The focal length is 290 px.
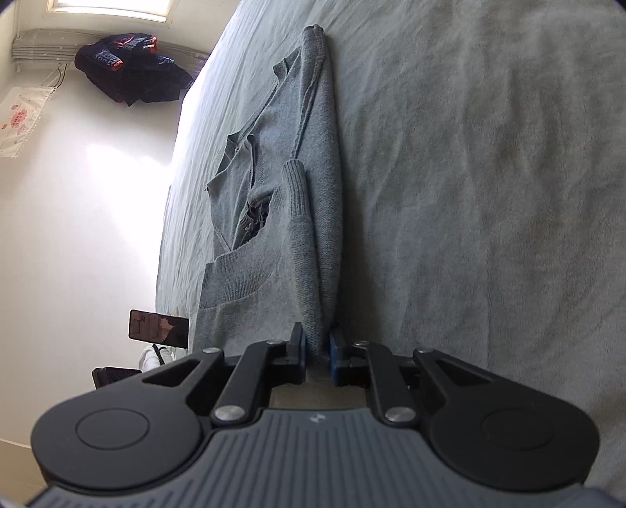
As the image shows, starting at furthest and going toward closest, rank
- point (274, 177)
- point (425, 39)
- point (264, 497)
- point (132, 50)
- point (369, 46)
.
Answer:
point (132, 50) > point (274, 177) > point (369, 46) > point (425, 39) > point (264, 497)

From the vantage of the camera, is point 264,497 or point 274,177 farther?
point 274,177

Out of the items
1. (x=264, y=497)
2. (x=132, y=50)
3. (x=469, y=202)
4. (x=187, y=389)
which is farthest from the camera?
(x=132, y=50)

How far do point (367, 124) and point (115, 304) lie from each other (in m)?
1.90

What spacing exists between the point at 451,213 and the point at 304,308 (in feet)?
0.25

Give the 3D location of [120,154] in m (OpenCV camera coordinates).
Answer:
(-1.517, -0.813, 1.793)

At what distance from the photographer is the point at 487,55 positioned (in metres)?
0.09

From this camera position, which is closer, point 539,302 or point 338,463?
point 338,463

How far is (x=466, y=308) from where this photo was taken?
10.2 cm

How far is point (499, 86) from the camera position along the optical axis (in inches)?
3.55

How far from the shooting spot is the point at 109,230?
1.62 metres

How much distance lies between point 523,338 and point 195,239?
1.891 ft

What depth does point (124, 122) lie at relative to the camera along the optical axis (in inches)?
73.11

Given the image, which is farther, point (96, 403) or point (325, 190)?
point (325, 190)

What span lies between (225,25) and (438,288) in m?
2.75

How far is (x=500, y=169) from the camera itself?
92mm

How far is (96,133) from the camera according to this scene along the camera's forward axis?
168.7 centimetres

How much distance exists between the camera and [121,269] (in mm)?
1601

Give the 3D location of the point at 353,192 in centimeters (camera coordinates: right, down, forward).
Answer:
(2.3, -4.0, 17.2)

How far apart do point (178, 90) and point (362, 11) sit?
2437 mm

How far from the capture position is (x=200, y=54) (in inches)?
79.04

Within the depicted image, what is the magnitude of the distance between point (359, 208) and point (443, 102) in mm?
77

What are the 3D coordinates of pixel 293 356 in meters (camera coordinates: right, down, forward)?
(-0.008, 0.034, 0.099)
